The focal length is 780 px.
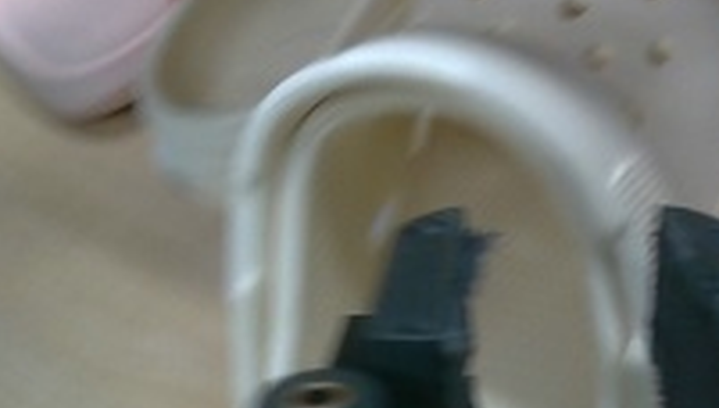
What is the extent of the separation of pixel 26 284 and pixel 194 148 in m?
0.11

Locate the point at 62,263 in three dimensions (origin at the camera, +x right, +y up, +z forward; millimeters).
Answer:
(-108, -22, 312)

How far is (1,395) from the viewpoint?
0.922 ft

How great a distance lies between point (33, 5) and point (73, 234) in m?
0.12

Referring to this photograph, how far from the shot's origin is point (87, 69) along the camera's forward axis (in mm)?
335

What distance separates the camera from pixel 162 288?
287 mm

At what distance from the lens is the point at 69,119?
36.7cm

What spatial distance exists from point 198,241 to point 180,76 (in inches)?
2.48

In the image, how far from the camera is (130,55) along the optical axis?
0.33 meters

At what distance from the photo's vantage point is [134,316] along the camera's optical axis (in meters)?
0.28

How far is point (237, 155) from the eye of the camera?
237 mm

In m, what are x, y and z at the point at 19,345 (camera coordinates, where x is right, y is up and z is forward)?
(-0.116, -0.050, 0.293)

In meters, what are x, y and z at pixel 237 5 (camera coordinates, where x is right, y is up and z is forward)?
(-0.040, 0.068, 0.282)

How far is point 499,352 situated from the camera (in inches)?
8.84

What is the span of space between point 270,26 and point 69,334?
5.01 inches

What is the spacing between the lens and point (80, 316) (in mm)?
291

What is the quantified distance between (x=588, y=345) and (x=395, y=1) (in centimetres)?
11.8
